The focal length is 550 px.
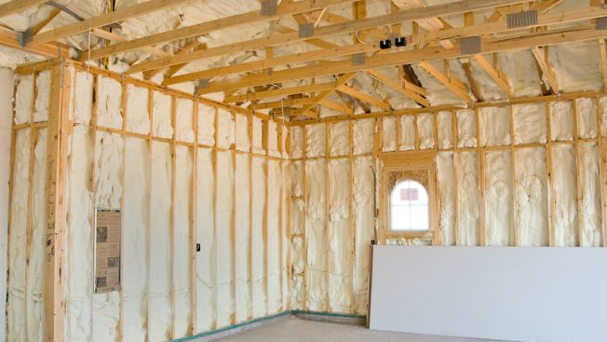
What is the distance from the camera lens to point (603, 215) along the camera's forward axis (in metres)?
7.13

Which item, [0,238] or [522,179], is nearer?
[0,238]

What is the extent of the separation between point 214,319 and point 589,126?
230 inches

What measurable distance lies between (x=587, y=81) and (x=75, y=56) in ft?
21.2

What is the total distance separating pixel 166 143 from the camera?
717 cm

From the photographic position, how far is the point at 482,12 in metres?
6.32

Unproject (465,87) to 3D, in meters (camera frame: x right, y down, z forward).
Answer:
(2.37, -1.22, 7.95)

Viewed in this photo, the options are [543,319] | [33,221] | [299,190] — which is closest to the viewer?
[33,221]

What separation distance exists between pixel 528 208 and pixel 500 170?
2.20ft

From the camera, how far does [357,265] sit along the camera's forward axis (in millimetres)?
8860

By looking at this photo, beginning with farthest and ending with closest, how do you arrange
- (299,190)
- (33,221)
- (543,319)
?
1. (299,190)
2. (543,319)
3. (33,221)

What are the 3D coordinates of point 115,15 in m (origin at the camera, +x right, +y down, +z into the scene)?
(-1.59, -1.32, 4.67)

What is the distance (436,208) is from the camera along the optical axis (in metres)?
8.33

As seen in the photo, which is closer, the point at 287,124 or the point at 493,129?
the point at 493,129

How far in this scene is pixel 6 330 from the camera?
5.95 metres

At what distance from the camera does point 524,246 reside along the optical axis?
7633 mm

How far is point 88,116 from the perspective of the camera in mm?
6179

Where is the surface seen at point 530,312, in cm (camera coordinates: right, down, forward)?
(305, 191, 731)

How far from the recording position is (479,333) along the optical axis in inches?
296

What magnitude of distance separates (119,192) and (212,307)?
2.27 m

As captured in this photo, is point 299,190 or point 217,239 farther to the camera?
point 299,190

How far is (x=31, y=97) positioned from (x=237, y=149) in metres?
3.10

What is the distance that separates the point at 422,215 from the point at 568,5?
372 cm
